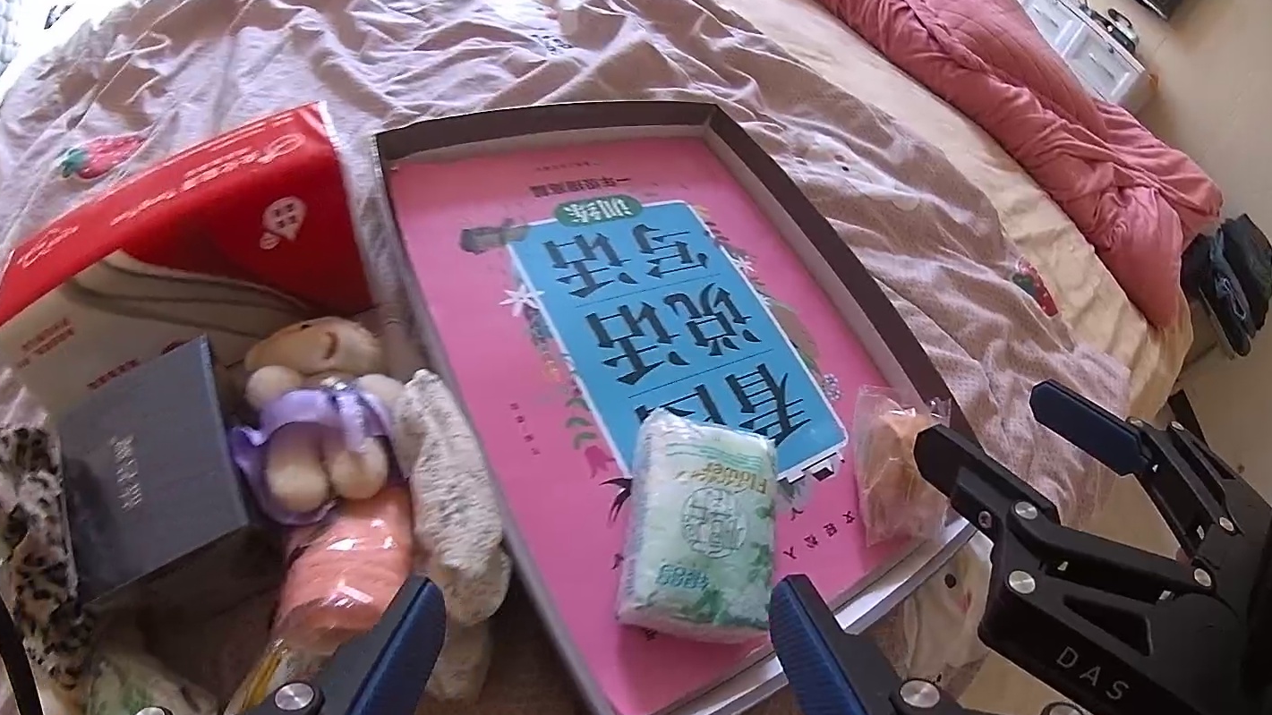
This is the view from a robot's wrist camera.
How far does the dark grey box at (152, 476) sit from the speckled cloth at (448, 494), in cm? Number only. 10.1
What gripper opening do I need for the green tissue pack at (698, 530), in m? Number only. 0.053
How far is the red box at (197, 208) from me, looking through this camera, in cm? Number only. 14.9
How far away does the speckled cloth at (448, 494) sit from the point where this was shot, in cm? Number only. 14.9
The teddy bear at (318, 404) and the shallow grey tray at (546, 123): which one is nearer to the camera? teddy bear
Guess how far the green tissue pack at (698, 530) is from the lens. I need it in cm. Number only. 18.2
